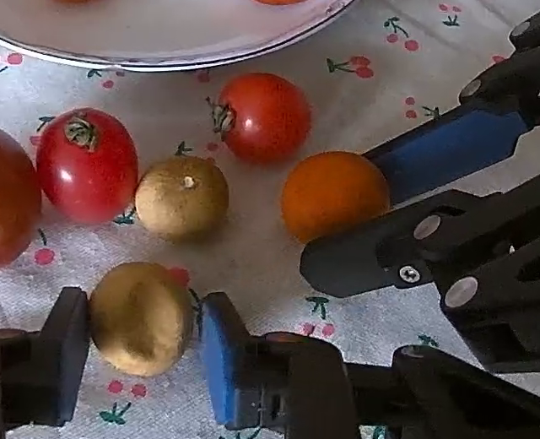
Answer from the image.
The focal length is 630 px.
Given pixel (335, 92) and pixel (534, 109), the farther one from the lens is pixel (335, 92).
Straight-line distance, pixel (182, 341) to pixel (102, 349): 2.0 cm.
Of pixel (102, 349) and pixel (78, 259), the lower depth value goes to pixel (102, 349).
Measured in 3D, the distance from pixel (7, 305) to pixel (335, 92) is 13.4 cm.
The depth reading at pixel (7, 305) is 16.6 cm.
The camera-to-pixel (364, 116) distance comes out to 22.1 cm.
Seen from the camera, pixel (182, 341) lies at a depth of 15.4 cm.
